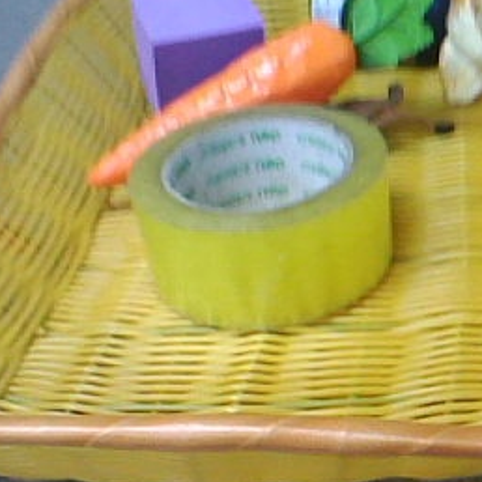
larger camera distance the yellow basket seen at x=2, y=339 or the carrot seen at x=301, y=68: the carrot
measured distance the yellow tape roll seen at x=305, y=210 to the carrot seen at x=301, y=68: 11 cm
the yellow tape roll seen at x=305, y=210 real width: 10 cm
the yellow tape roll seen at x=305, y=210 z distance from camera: 36 cm
